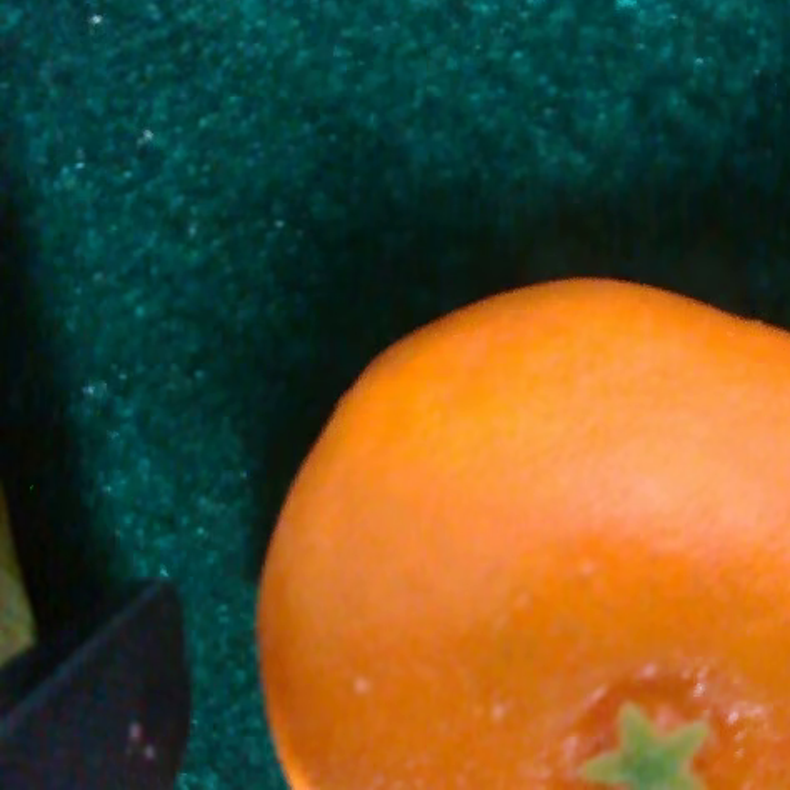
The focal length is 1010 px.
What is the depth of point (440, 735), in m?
0.088
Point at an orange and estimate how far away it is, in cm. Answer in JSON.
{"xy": [597, 499], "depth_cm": 8.8}
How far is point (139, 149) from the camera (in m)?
0.121
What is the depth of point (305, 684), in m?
0.095
